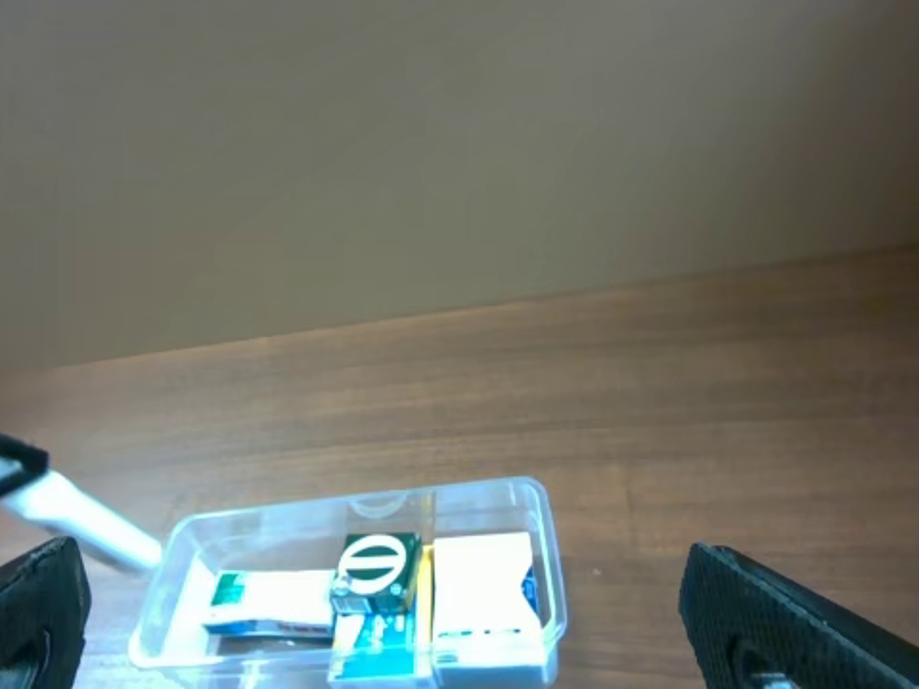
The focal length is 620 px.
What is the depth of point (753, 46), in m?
0.603
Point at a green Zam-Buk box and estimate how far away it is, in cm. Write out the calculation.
Pixel: (378, 565)
Edges: (337, 573), (416, 573)
Size in the image = 416 - 337 = 79 px
Actual size ≈ 6.4 cm
Depth = focal length · actual size / size in the image = 620 · 6.4 / 79 = 50.2 cm
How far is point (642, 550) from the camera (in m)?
0.517
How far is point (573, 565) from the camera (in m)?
0.523
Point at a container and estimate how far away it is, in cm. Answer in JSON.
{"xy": [276, 536], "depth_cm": 54.0}
